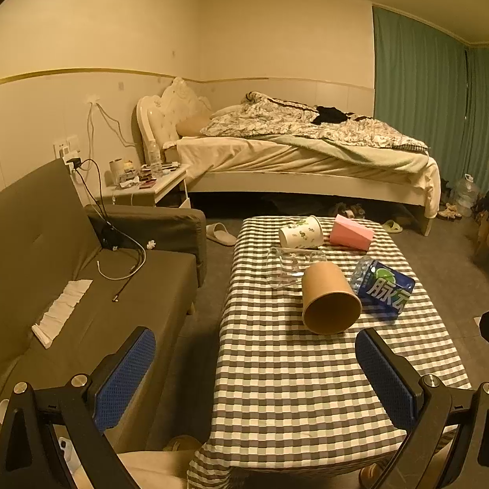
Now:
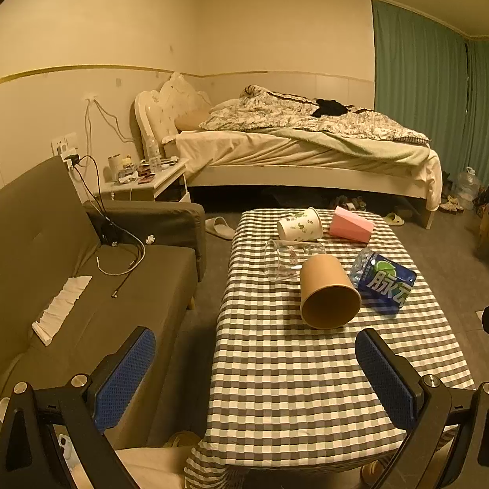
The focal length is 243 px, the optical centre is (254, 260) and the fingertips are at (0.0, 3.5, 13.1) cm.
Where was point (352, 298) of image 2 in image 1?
[353, 304]
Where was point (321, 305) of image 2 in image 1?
[323, 311]
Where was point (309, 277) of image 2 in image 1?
[310, 283]
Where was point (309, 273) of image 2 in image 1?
[310, 280]
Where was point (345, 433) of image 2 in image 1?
[346, 435]
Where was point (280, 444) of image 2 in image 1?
[284, 446]
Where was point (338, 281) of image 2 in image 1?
[339, 288]
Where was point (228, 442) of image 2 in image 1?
[232, 444]
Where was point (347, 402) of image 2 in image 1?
[348, 405]
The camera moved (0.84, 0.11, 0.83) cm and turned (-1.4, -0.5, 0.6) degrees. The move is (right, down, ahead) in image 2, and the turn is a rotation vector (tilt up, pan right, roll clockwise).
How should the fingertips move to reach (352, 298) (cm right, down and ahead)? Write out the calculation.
Same point in image 1: (353, 304)
Lens distortion: small
Without the rotation = (353, 304) rotated by (1.4, 0.5, -0.6) degrees = (355, 297)
Shift in x = 355 − 352 = 3 px, too small to triangulate
Depth by eye ≈ 33.1 cm
Right of the camera ≈ 14.3 cm
Down from the camera ≈ 5.5 cm
From the fingertips = (right, down, depth) − fingertips = (14.3, 5.5, 33.1) − (0.0, 3.5, 13.1) = (14.3, 2.0, 20.0) cm
Between the fingers? no
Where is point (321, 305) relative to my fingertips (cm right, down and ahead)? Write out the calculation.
Same point in image 1: (323, 311)
Lens distortion: small
Without the rotation = (323, 311) rotated by (1.4, 0.5, -0.6) degrees = (325, 304)
Shift in x = 325 − 321 = 4 px, too small to triangulate
Depth by eye ≈ 36.5 cm
Right of the camera ≈ 10.5 cm
Down from the camera ≈ 7.1 cm
From the fingertips = (right, down, depth) − fingertips = (10.5, 7.1, 36.5) − (0.0, 3.5, 13.1) = (10.5, 3.6, 23.4) cm
Between the fingers? no
